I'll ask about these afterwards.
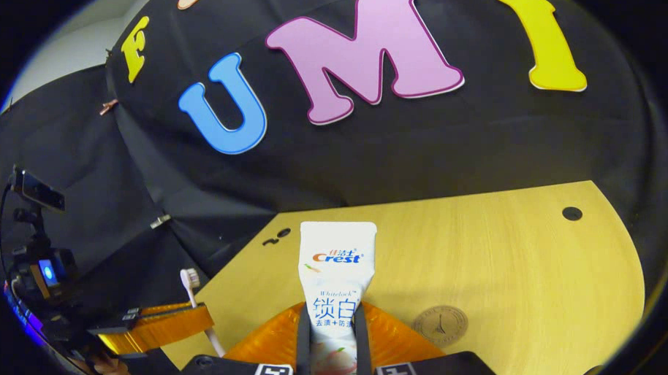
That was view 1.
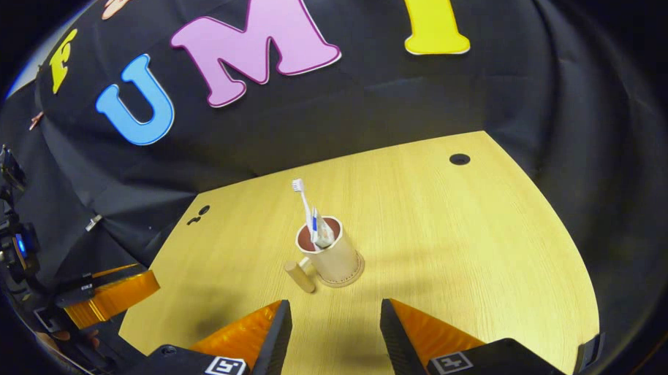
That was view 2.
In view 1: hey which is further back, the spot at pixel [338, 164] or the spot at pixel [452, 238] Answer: spot at pixel [338, 164]
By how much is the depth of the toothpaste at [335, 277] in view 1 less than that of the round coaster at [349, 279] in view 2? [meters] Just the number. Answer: 0.235
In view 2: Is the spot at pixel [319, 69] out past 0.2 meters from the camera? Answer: Yes.
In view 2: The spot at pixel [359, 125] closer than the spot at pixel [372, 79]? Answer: No.
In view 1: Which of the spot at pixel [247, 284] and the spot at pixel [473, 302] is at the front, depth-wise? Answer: spot at pixel [473, 302]
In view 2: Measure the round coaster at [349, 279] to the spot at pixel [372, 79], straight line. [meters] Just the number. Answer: 0.496
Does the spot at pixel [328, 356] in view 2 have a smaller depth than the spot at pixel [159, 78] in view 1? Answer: Yes.
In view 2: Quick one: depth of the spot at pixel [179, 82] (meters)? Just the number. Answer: 0.478
